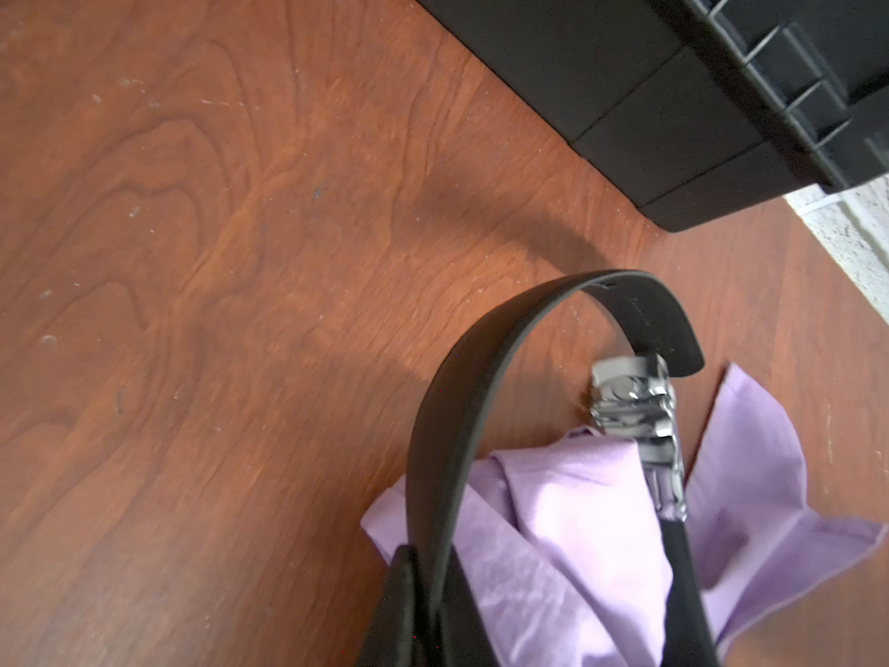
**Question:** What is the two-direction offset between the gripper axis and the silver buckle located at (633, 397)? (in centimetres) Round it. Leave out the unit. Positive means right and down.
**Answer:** (12, 4)

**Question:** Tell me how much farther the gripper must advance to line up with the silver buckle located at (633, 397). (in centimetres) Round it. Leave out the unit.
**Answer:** 13

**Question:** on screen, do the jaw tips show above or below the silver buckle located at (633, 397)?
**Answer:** below

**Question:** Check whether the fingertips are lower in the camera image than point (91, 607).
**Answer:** no

